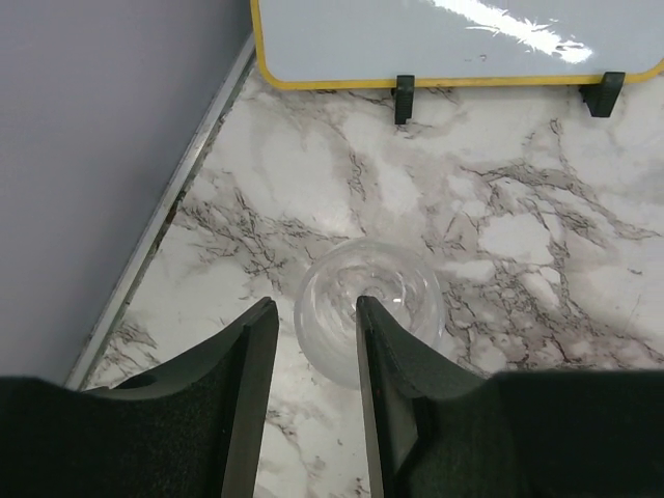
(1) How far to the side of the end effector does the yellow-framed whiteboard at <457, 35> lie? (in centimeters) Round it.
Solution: About 10cm to the right, I think.
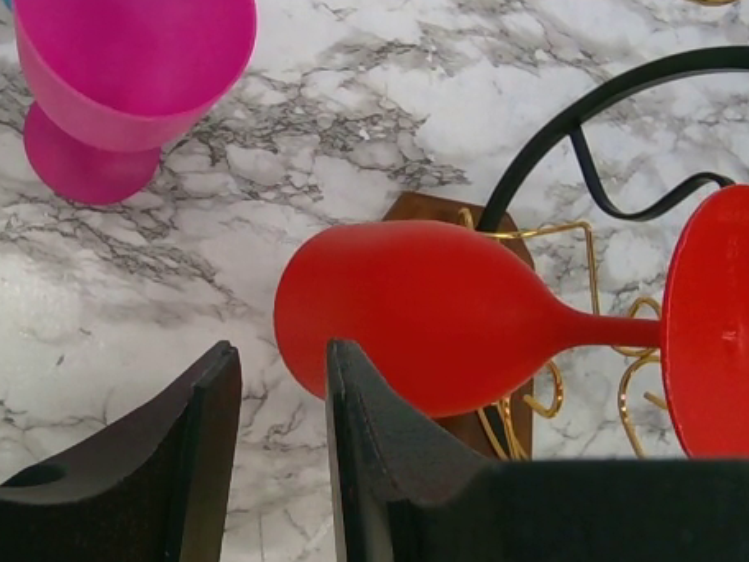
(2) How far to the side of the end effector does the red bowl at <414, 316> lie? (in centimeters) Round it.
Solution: About 5cm to the right, I think.
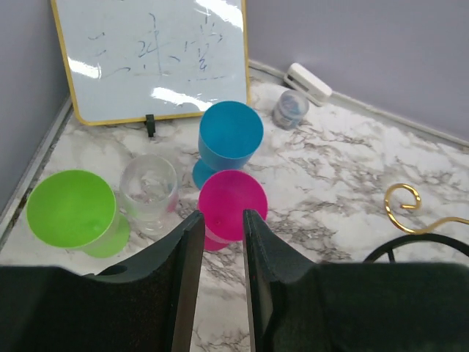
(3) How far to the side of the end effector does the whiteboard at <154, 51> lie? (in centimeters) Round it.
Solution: About 12cm to the left, I think.
